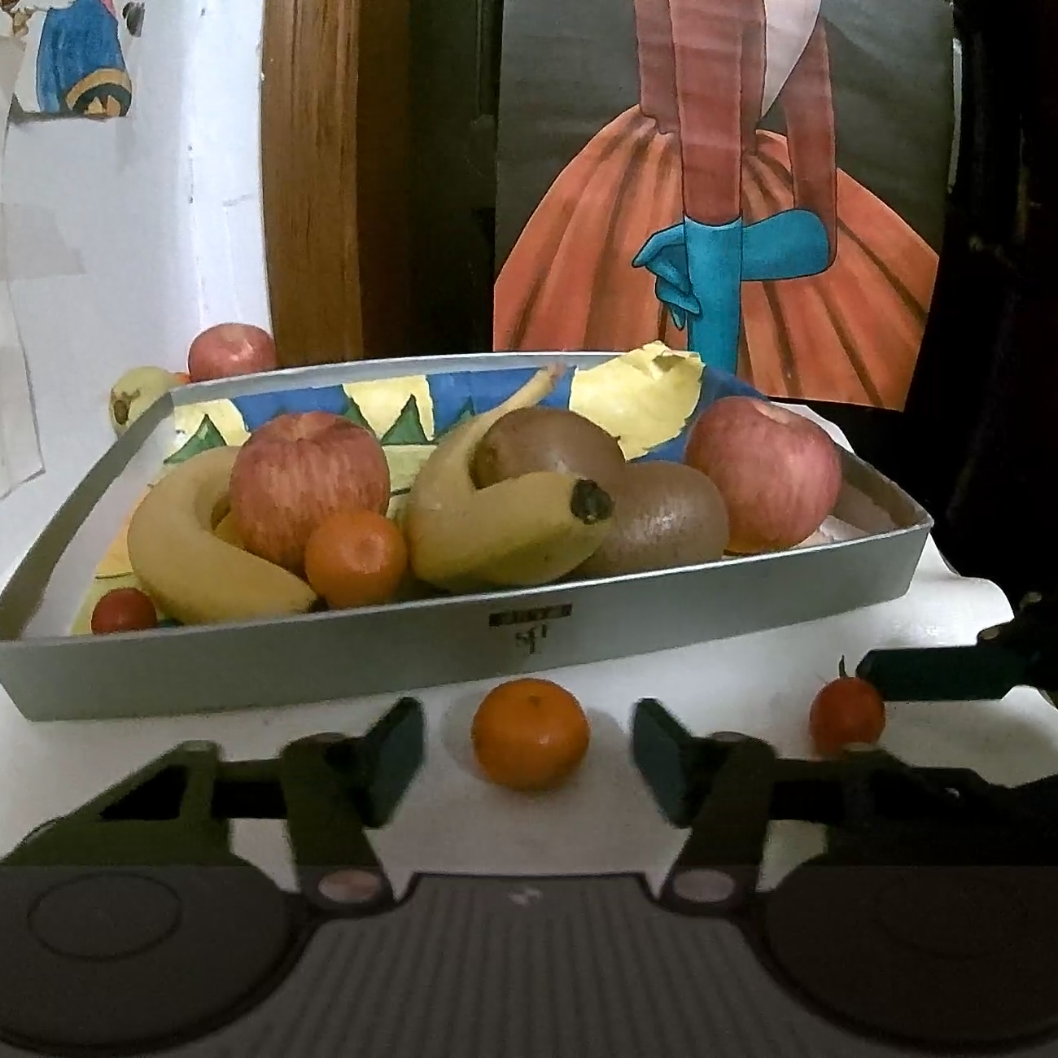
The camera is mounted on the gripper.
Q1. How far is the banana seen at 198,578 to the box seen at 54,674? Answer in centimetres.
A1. 6 cm

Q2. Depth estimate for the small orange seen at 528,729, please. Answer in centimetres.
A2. 15 cm

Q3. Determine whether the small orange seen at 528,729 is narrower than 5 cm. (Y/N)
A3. Y

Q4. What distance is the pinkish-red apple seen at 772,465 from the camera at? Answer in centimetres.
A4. 21 cm

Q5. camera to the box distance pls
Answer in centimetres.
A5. 14 cm

